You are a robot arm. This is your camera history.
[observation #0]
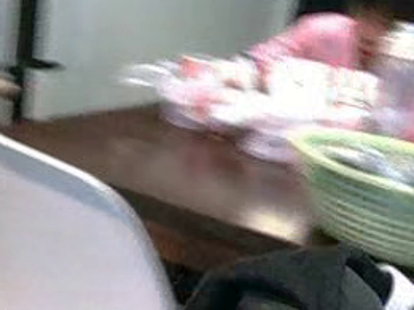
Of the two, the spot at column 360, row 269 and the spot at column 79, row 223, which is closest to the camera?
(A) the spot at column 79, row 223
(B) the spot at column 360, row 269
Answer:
B
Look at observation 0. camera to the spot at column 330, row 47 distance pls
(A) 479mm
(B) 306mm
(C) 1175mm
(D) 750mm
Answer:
C
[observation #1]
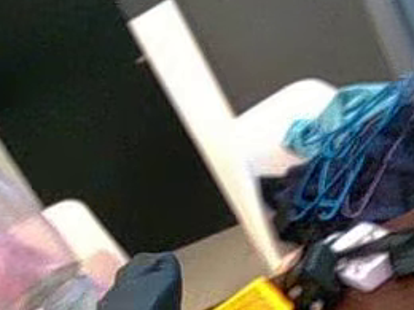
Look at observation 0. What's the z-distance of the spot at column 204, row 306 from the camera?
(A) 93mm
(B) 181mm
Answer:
A
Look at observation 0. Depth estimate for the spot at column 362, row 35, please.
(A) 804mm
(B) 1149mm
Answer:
B
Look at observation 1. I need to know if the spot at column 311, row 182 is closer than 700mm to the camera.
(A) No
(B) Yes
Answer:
A
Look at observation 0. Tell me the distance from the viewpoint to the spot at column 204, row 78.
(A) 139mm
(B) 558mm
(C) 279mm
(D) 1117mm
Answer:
D
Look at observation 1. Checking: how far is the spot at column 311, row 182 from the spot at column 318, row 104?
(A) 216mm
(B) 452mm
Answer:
A
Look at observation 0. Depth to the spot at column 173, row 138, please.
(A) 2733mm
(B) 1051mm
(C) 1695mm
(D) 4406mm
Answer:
B
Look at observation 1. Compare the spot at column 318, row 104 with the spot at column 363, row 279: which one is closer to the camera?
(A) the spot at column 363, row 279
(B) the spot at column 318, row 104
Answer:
A
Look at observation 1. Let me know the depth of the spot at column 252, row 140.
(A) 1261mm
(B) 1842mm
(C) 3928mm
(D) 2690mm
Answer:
A
